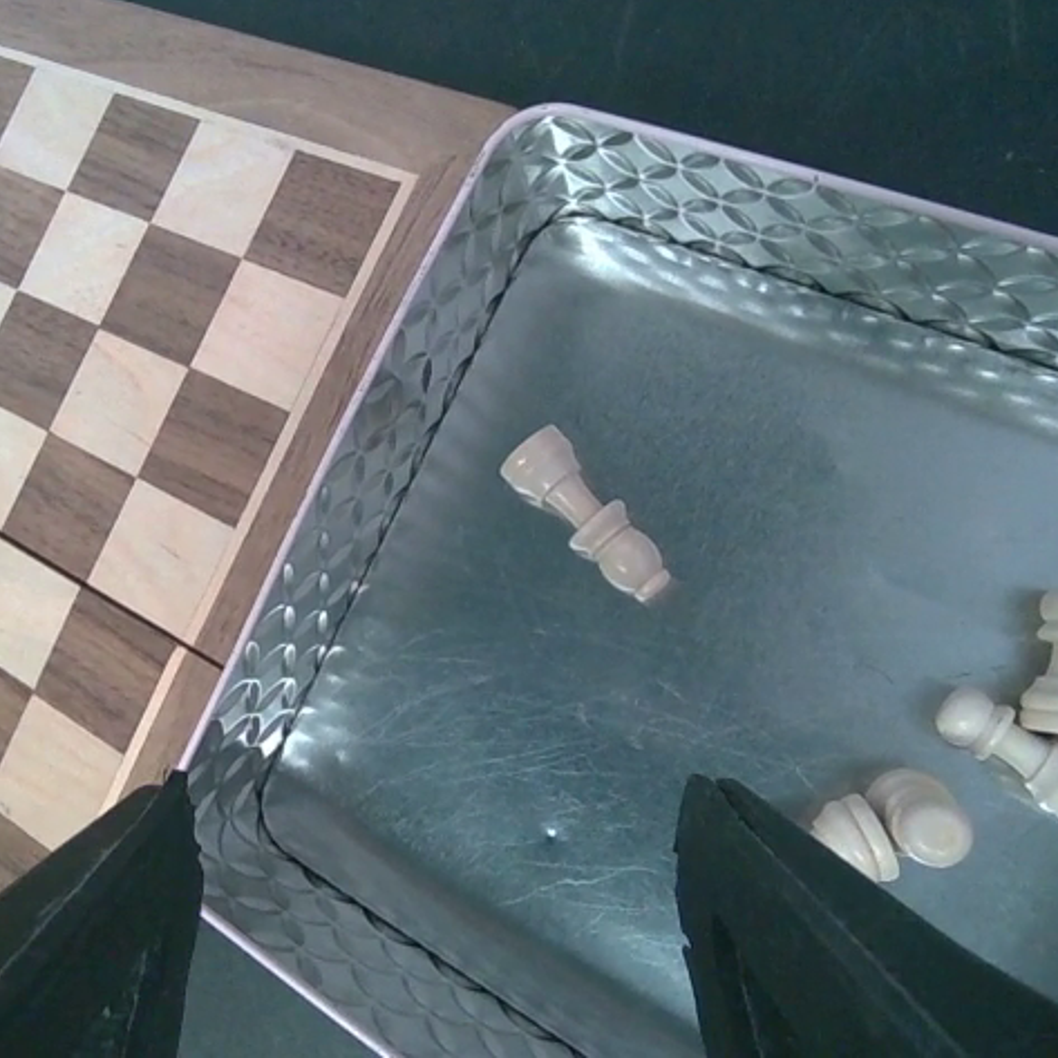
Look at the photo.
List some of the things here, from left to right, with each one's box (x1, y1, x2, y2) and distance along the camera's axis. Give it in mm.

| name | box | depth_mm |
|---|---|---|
| white chess piece | [501, 425, 671, 602] | 189 |
| white chess piece | [810, 794, 899, 881] | 161 |
| white chess piece | [866, 767, 973, 868] | 151 |

